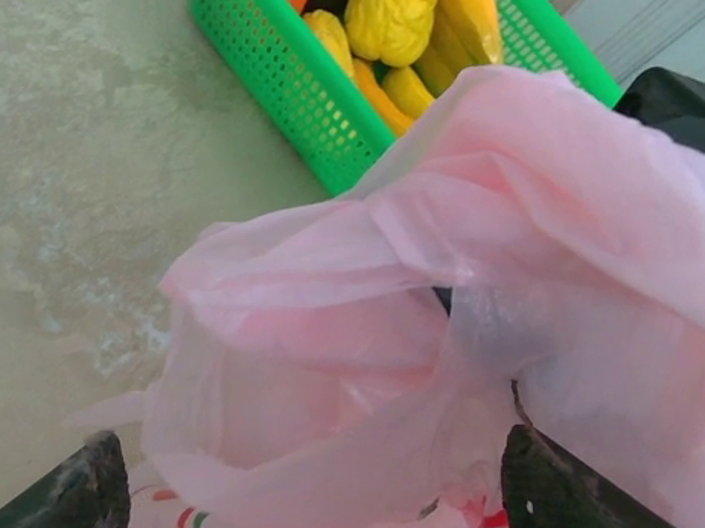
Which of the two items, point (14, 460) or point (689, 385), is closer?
point (689, 385)

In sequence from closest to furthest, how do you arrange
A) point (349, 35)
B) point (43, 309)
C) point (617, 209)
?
1. point (617, 209)
2. point (43, 309)
3. point (349, 35)

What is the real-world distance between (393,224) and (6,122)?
0.296 m

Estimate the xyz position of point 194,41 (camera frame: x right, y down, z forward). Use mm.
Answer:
(-112, -157, 409)

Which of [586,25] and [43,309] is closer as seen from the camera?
[43,309]

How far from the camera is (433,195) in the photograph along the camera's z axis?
0.341 ft

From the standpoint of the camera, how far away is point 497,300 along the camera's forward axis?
0.106 metres

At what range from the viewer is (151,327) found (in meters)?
0.308

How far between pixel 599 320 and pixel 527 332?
0.012 m

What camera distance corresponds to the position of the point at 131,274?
0.313 metres

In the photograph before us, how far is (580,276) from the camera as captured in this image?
101 mm

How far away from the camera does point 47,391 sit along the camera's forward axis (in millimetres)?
268

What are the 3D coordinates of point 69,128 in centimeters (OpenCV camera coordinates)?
(-16.5, -7.9, 33.1)

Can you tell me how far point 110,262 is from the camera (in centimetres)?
31.0

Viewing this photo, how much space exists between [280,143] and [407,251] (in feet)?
1.055

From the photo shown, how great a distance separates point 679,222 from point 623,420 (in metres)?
0.034

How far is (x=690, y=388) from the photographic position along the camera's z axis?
93mm

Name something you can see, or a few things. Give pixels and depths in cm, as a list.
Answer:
- green tray (280, 92): 37.7 cm
